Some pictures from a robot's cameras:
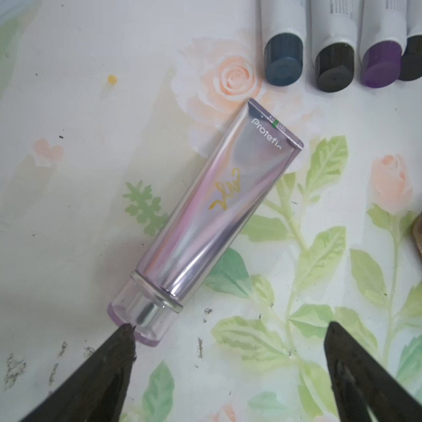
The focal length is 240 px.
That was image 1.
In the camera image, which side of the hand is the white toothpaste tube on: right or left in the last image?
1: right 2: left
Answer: 1: right
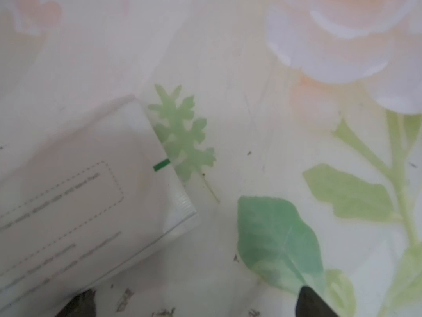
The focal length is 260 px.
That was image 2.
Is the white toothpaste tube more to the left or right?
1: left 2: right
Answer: 1: left
